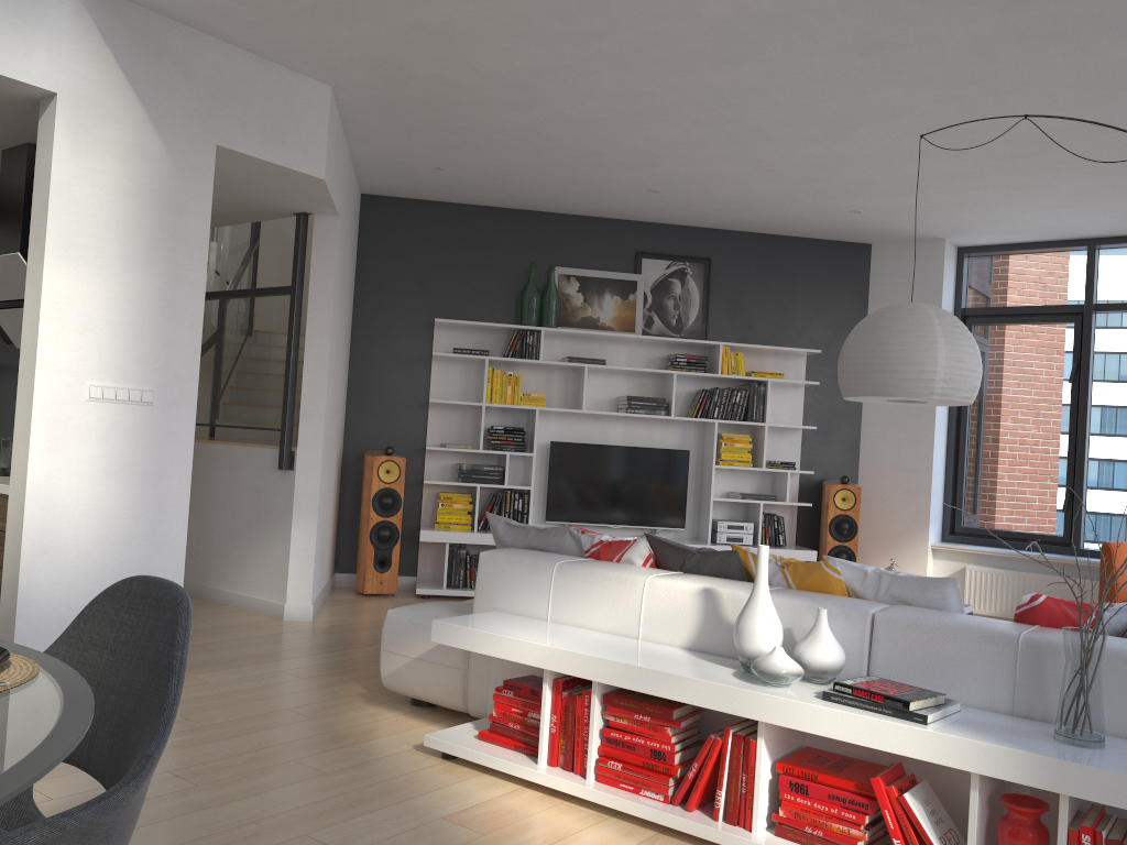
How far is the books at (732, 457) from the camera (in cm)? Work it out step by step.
Opposite edges: (717, 457), (752, 457)
Actual size ≈ 27.2 cm
Size in pixels = 752 - 717 = 35 px
Focal length ≈ 980 px
Distance from the camera = focal length · actual size / size in pixels = 980 · 27.2 / 35 = 761.6 cm
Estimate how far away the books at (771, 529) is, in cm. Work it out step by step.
Opposite edges: (771, 513), (773, 547)
Actual size ≈ 26.7 cm
Size in pixels = √((773 - 771)² + (547 - 513)²) = 34 px
Distance from the camera = focal length · actual size / size in pixels = 980 · 26.7 / 34 = 769.6 cm
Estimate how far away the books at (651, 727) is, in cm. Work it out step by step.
Opposite edges: (607, 724), (697, 728)
Actual size ≈ 29.6 cm
Size in pixels = √((697 - 607)² + (728 - 724)²) = 90 px
Distance from the camera = focal length · actual size / size in pixels = 980 · 29.6 / 90 = 322.3 cm
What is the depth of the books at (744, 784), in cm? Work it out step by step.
Opposite edges: (749, 733), (739, 827)
Actual size ≈ 28.4 cm
Size in pixels = √((749 - 739)² + (827 - 733)²) = 95 px
Distance from the camera = focal length · actual size / size in pixels = 980 · 28.4 / 95 = 293.0 cm
